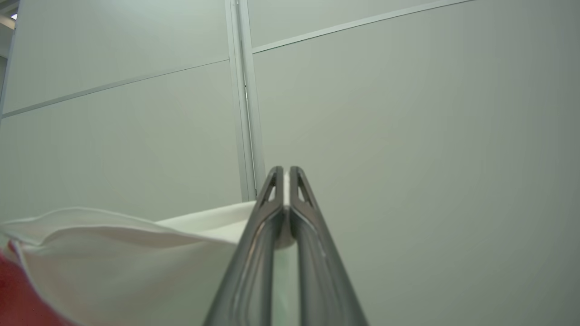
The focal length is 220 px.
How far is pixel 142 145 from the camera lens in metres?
0.676

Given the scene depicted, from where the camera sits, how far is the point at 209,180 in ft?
2.066

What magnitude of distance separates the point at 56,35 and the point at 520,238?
1488 mm

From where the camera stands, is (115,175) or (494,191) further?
(115,175)

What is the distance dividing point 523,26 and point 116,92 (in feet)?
3.780

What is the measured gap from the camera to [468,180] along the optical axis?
0.506 metres

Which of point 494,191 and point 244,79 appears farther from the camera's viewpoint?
point 244,79

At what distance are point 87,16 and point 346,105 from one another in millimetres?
908

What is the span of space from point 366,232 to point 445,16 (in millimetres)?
570

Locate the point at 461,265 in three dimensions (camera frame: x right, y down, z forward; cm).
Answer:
(40.1, 24.4, 49.8)

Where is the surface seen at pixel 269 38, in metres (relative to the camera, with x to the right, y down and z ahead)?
(-0.053, -0.347, 0.626)

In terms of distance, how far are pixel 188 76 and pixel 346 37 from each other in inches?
18.52

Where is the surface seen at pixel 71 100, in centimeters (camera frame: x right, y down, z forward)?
(-74.1, -20.5, 72.6)

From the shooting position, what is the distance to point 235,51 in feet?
2.101

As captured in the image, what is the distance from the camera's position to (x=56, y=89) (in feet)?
2.380

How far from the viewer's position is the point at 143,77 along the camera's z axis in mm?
695

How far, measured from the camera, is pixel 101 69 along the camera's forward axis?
0.727 meters

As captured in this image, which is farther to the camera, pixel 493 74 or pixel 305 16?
pixel 305 16

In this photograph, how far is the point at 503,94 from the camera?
49.5cm

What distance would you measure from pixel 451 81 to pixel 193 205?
74.5 centimetres

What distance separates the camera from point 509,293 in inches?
18.55
